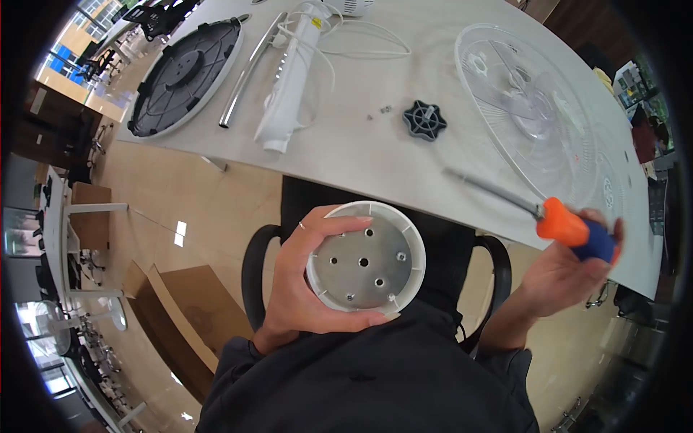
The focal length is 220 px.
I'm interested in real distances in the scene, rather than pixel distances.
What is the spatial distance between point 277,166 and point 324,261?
0.226 m

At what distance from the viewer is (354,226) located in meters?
0.181

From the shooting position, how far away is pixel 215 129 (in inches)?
14.83

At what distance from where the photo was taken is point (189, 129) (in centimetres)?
38.8

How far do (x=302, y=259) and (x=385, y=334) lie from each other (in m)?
0.213

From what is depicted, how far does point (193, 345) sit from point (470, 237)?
1004mm

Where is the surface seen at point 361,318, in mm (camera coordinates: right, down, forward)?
(14, 80, 165)

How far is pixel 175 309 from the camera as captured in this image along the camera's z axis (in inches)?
23.99

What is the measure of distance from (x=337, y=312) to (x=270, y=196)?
109.7cm

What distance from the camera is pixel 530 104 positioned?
0.932 ft

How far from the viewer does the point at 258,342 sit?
0.295m

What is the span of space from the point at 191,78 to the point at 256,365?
0.634 metres

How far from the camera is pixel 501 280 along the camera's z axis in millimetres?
404

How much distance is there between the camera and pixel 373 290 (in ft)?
0.606

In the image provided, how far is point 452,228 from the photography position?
444mm

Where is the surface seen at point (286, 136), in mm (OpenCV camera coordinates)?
(-89, -127, 320)

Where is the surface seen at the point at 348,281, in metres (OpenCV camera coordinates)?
(0.004, 0.056, 0.190)
